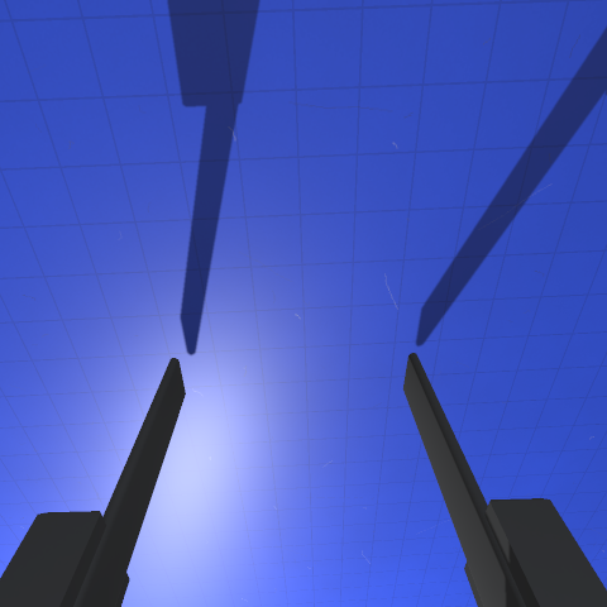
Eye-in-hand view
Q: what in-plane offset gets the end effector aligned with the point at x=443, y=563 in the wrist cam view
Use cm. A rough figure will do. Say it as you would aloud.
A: Nine centimetres to the right, then sixteen centimetres down.
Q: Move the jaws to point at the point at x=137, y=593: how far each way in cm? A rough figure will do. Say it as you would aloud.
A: Ten centimetres to the left, then eighteen centimetres down.
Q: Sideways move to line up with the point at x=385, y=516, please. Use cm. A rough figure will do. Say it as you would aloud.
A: Five centimetres to the right.
